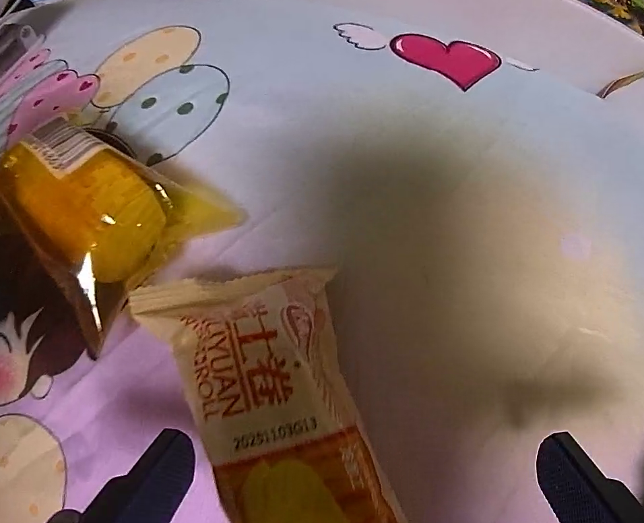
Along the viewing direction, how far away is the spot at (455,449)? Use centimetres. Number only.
12
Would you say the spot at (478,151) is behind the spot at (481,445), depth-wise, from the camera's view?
yes
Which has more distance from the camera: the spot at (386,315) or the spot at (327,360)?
spot at (386,315)
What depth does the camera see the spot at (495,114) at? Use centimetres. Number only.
17
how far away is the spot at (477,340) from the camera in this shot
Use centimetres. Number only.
14
